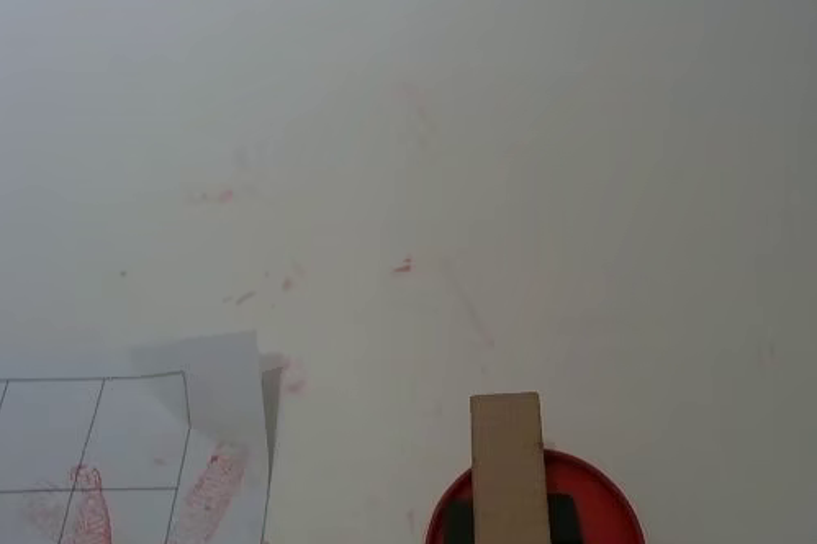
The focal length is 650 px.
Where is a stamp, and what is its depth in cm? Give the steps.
Position in the image: (510, 482)
Endpoints: (473, 491), (545, 488)
Size in the image = sqrt((545 - 473)**2 + (491 - 488)**2) = 72 px
Actual size ~ 1.8 cm
Depth = focal length * actual size / size in the image = 650 * 1.8 / 72 = 16.2 cm
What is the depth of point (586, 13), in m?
0.300
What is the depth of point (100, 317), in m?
0.241
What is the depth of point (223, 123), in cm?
27.7
